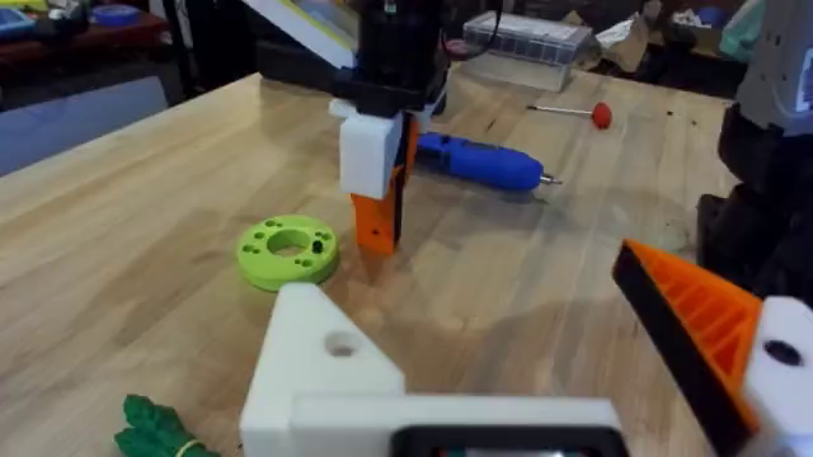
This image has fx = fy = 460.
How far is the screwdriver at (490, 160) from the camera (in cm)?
52.1
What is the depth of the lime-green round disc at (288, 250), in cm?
39.1
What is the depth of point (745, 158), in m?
0.376
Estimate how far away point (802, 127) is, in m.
0.330
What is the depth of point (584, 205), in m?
0.522
